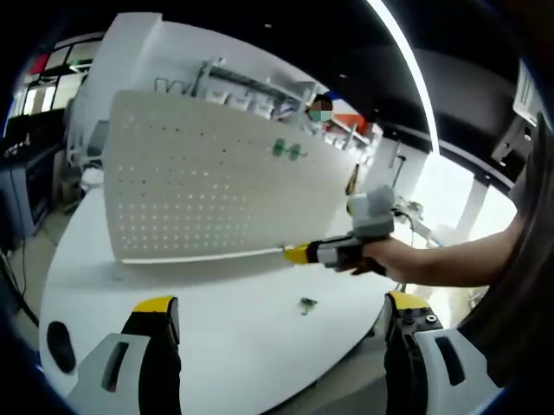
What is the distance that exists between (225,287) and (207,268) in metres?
0.073

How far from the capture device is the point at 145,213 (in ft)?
1.002

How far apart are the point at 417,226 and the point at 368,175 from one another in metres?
2.710

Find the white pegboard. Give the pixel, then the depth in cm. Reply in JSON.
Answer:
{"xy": [199, 186], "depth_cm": 35.3}

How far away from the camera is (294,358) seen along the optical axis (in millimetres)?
267

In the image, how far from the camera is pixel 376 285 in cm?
56.1

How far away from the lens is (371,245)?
0.777 feet

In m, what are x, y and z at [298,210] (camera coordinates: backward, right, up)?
(-0.561, 0.057, 0.003)

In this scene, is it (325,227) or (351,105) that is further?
(351,105)

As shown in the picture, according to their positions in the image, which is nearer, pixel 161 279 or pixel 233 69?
pixel 161 279

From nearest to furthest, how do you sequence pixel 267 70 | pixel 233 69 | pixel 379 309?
pixel 379 309
pixel 233 69
pixel 267 70

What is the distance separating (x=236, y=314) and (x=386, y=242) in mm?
312

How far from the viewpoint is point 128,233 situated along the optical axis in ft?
0.966

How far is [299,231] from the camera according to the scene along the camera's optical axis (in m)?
0.618

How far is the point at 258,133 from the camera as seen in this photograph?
1.210ft

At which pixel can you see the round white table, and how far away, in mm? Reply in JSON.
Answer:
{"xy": [216, 346], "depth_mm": 249}

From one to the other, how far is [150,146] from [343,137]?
4.006 m

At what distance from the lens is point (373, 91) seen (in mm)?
2699

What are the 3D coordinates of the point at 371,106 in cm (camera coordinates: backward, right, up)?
(-338.1, 214.6, 243.7)
